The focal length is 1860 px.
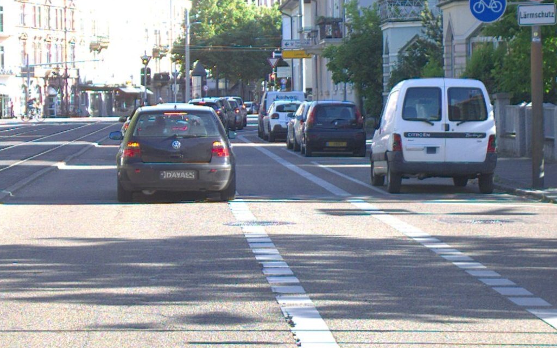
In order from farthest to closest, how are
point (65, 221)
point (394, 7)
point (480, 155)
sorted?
point (394, 7)
point (480, 155)
point (65, 221)

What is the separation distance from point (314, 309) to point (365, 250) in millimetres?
5017

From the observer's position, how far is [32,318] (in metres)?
12.7

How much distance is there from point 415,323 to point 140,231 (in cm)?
831

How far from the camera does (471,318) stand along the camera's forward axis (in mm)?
12886

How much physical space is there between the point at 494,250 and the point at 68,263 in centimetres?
427

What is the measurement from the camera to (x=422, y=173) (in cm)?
2896

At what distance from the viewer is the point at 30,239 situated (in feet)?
64.3

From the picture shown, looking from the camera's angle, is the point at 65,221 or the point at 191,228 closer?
the point at 191,228

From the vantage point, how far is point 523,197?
27.4 m

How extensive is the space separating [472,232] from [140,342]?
938 cm

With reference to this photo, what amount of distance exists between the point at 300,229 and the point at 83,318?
8201 mm

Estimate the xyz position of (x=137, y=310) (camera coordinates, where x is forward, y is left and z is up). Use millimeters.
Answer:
(13091, 996, -953)

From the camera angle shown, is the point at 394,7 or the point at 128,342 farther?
the point at 394,7

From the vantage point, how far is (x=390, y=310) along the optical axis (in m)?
13.3

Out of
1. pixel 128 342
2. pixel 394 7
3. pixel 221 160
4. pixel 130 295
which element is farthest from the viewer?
pixel 394 7

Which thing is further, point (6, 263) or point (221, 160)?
point (221, 160)

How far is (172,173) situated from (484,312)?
12651 millimetres

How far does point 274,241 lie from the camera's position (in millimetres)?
19040

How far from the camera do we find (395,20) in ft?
245

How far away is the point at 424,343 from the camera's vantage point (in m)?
11.6

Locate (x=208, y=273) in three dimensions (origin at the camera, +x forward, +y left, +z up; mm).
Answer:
(15728, 591, -831)

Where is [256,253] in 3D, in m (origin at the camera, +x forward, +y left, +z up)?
(17.78, 0.21, -0.75)
